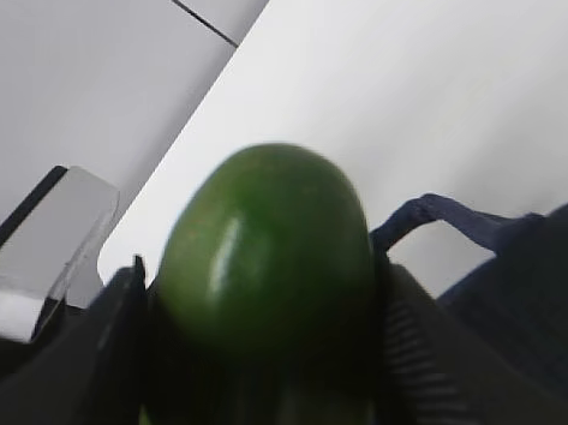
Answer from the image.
Is the spot at (63, 343) more distant from the camera than 110 mm? Write 1 for yes and 0 for no.
Answer: 0
Length of the straight line joining the spot at (88, 93) and the cucumber at pixel (269, 273)? Give it in mm.
Answer: about 562 mm
Who's farther from the camera here, the cucumber at pixel (269, 273) or the spot at (84, 292)?
Answer: the spot at (84, 292)
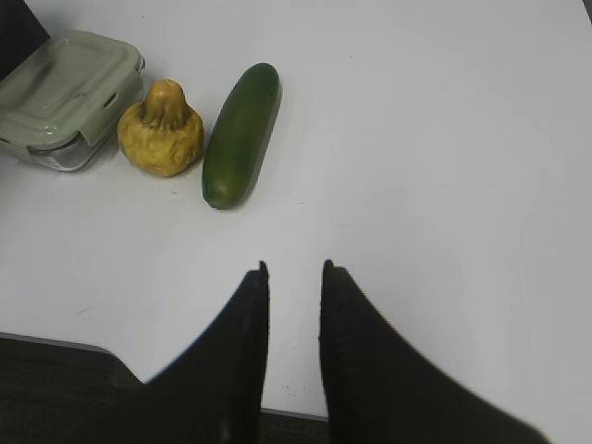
Is the cucumber at pixel (241, 134) more distant from the camera than 200 mm? Write 1 for yes and 0 for no.
Answer: 1
Length of the straight line joining the cucumber at pixel (241, 134) and the spot at (189, 273)? Give it in mm.
Answer: about 130 mm
Who's farther from the camera here, the spot at (426, 103) or the spot at (189, 273)?
Answer: the spot at (426, 103)
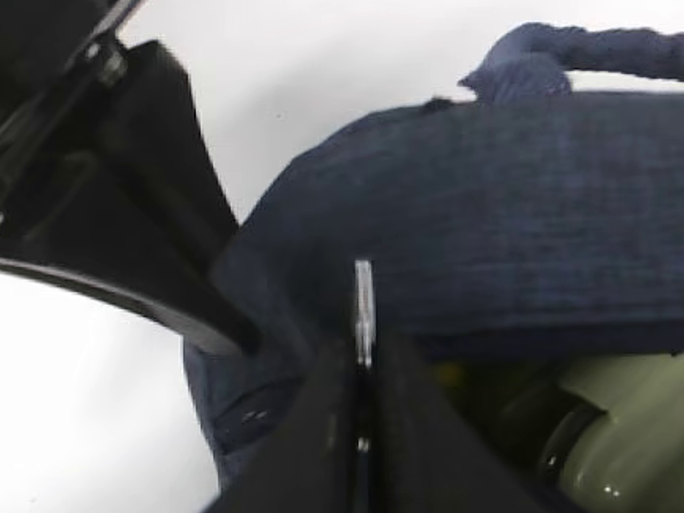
Is the spot at (40, 381) more distant from the camera than 450 mm? Write 1 for yes and 0 for no.
Answer: 0
Length of the straight line joining the spot at (405, 239) and the spot at (575, 261)? Give it in mm.
Answer: about 30 mm
Who's farther from the camera here, the spot at (582, 183) or the spot at (360, 384)?
Answer: the spot at (582, 183)
